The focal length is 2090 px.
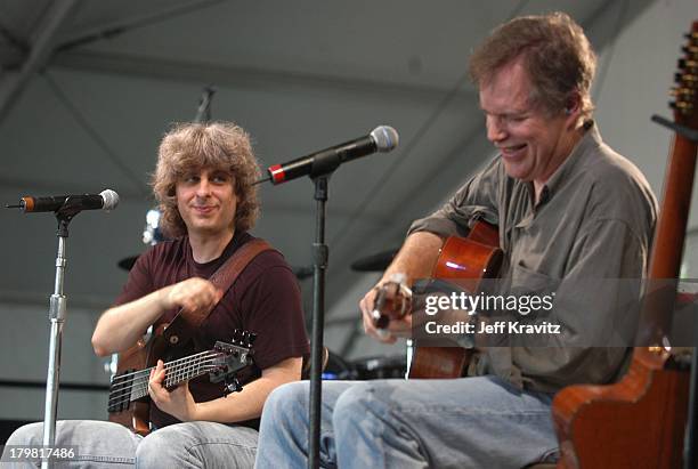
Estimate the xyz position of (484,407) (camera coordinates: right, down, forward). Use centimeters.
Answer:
(30, 39, 471)

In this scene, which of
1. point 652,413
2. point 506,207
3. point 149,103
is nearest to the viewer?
point 652,413

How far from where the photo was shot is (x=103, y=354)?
6.79 m

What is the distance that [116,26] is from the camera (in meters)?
13.5

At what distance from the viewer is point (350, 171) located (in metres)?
14.8

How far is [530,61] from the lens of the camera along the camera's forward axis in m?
4.90

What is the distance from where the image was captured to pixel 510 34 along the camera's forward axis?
4.97m

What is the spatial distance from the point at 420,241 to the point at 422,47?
8271mm

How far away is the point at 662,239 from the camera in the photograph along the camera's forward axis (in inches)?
176

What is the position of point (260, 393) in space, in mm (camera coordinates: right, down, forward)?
(-262, 470, 6199)

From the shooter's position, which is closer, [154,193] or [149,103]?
[154,193]

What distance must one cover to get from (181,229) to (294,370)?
3.46 feet

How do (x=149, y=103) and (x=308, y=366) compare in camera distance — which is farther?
(x=149, y=103)

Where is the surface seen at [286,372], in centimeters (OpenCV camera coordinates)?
(-19, 42, 630)

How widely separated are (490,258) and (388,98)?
30.4 ft

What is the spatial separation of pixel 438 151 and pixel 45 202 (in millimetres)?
8292

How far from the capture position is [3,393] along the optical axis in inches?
591

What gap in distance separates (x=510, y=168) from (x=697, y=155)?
2.06ft

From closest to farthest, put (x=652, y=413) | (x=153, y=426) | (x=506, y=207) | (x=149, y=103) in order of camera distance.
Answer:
(x=652, y=413)
(x=506, y=207)
(x=153, y=426)
(x=149, y=103)

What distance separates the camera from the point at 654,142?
12297 mm

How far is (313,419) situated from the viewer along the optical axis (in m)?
4.80

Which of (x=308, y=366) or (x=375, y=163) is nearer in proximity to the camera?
(x=308, y=366)

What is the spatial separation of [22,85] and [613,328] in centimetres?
967
